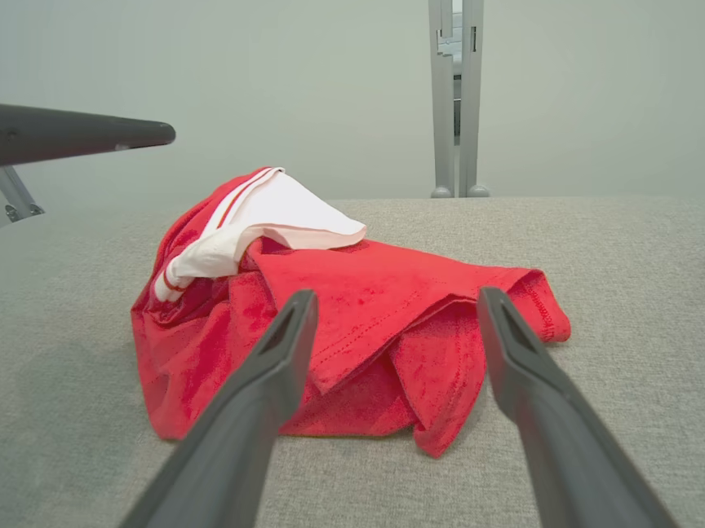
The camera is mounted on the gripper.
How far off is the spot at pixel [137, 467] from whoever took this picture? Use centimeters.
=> 22.6 cm
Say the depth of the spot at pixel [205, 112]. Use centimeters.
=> 78.6 cm
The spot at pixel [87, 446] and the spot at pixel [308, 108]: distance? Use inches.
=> 25.0 in
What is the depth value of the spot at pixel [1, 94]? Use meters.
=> 0.850 m
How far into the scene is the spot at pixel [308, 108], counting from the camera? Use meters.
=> 0.737 m
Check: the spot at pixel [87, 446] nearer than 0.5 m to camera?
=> yep
